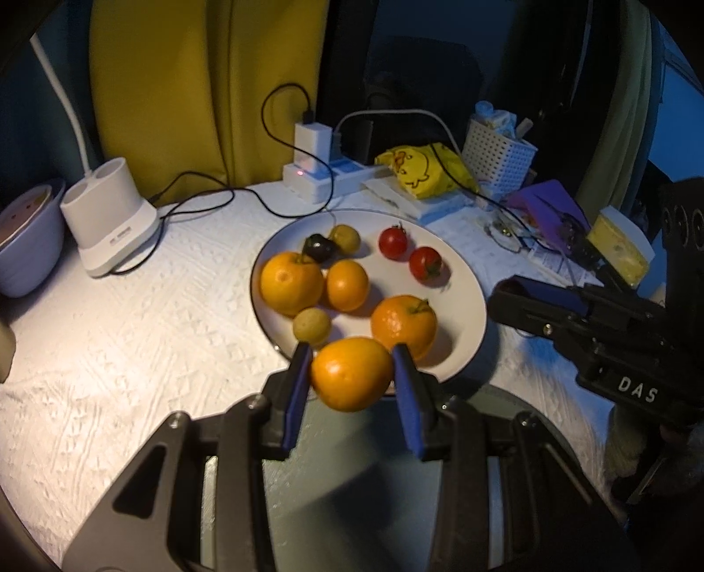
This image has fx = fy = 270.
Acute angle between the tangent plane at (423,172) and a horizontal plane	59 deg
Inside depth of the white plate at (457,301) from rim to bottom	2.4 cm
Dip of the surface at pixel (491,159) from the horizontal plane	88 deg
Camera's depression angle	47 deg
